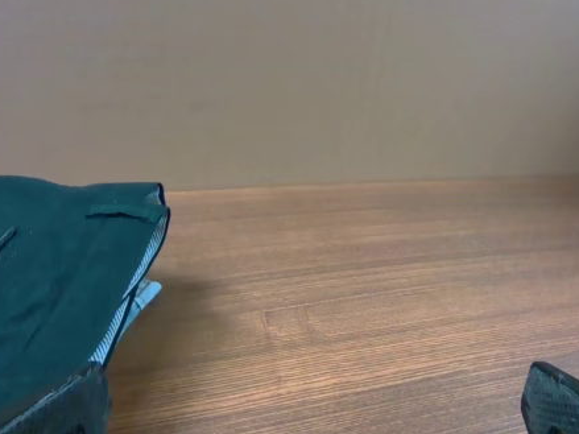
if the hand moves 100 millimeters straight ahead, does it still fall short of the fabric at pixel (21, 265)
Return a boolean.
true
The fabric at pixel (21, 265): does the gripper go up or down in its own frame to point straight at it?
down
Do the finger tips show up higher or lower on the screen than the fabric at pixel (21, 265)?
lower
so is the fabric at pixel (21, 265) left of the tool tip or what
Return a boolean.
true
